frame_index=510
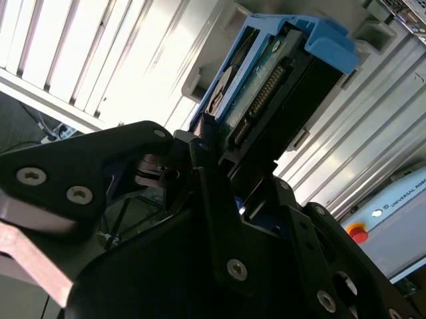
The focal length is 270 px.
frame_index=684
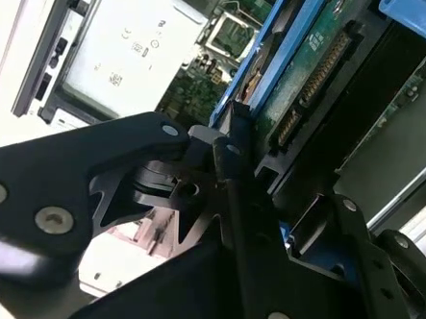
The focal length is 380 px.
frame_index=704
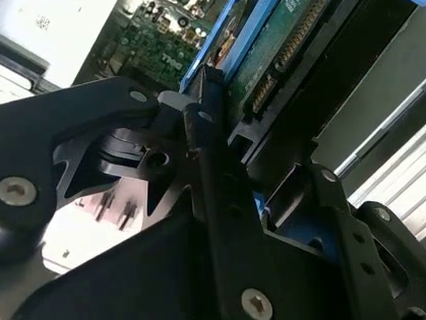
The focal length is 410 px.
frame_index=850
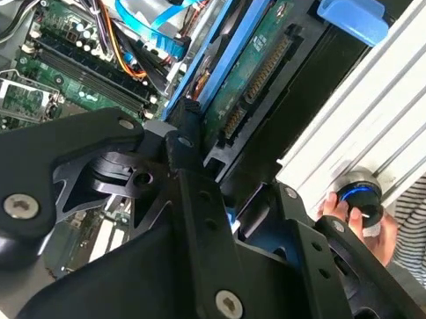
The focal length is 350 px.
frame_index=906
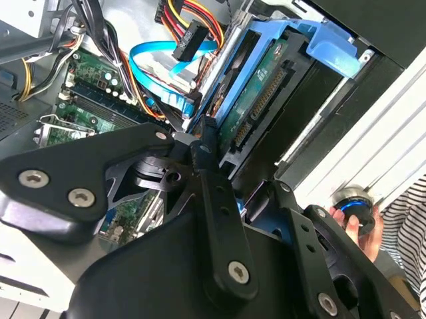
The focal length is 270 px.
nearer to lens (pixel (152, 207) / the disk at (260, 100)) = the disk at (260, 100)
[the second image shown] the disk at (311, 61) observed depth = 13 centimetres
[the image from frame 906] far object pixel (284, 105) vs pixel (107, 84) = pixel (107, 84)
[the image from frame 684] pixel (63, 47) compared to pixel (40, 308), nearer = pixel (40, 308)
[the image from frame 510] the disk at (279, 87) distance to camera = 11 centimetres
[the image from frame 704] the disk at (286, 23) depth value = 12 centimetres
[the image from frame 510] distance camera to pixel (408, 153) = 45 centimetres
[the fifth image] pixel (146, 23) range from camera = 31 centimetres
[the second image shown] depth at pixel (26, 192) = 7 centimetres
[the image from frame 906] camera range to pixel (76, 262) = 6 centimetres
